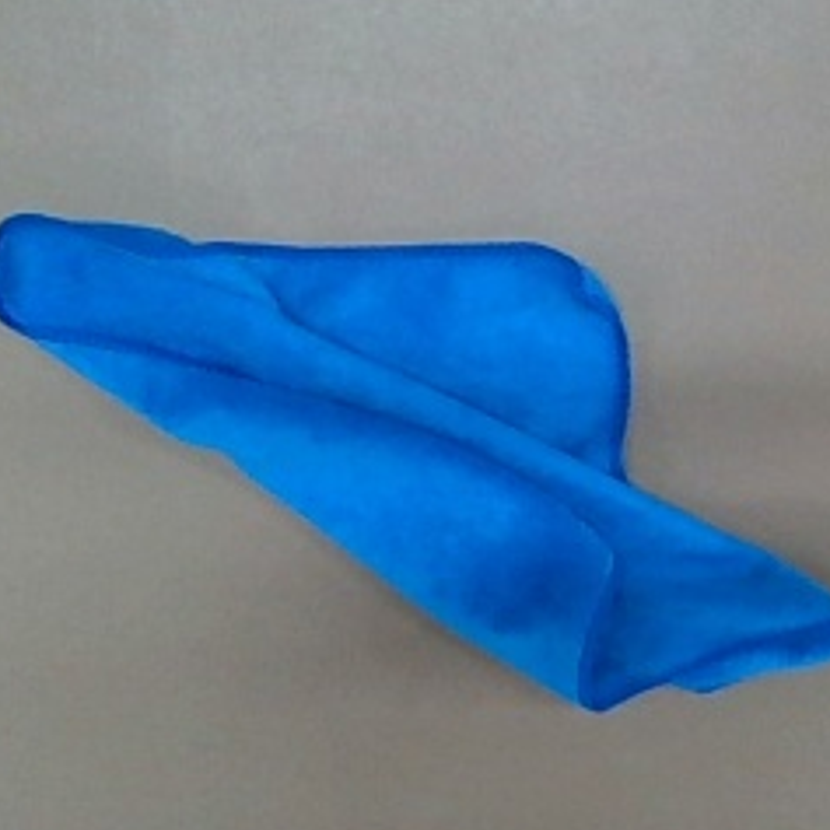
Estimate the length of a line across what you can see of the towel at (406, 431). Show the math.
Physical size: about 14.2 cm
Opposite edges: (337, 538), (531, 242)
Apparent size = sqrt((531 - 337)^2 + (538 - 242)^2) = 354 px
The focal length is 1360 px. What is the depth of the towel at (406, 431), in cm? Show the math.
Distance from the camera = focal length * physical size / apparent size = 1360 * 14.2 / 354 = 54.6 cm
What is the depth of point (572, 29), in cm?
52.6
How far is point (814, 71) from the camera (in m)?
0.529
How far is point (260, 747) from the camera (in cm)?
57.0
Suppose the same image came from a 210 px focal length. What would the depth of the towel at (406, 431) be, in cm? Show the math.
Distance from the camera = focal length * physical size / apparent size = 210 * 14.2 / 354 = 8.4 cm
